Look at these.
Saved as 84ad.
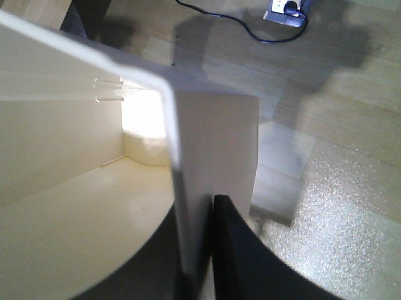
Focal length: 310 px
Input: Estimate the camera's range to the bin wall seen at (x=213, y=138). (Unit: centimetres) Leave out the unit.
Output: 14.9
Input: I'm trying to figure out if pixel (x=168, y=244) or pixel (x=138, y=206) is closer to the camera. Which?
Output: pixel (x=168, y=244)
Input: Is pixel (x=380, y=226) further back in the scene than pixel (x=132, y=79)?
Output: yes
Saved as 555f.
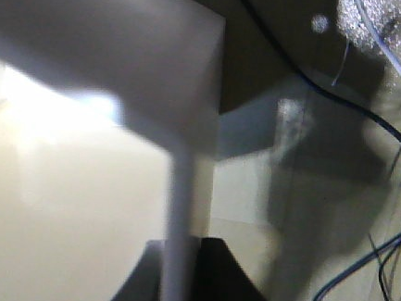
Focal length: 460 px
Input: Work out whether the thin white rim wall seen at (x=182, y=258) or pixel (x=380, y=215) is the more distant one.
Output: pixel (x=380, y=215)
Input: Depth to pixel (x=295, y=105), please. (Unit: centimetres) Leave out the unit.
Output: 56.8
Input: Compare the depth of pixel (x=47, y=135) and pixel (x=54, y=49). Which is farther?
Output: pixel (x=47, y=135)
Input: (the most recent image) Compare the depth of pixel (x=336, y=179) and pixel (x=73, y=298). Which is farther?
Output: pixel (x=336, y=179)
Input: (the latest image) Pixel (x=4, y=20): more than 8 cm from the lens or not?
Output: yes
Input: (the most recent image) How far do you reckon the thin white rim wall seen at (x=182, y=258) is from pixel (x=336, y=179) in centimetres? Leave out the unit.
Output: 52.6
